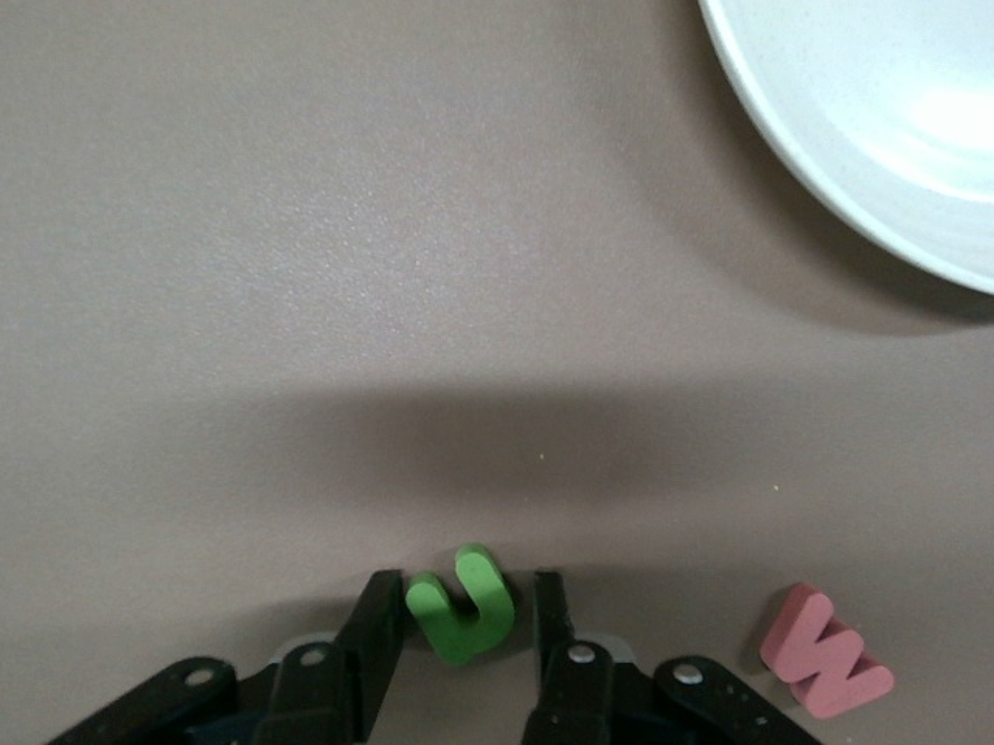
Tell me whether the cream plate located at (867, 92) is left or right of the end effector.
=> Should be right.
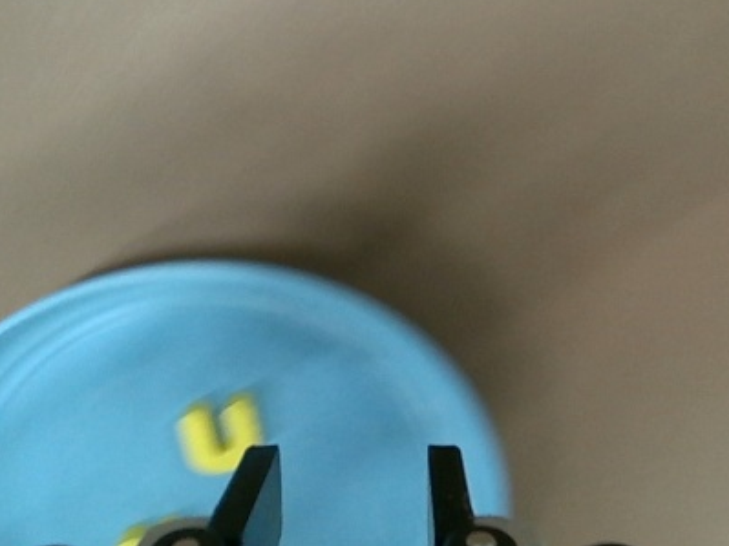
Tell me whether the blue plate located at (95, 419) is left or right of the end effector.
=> Should be left.
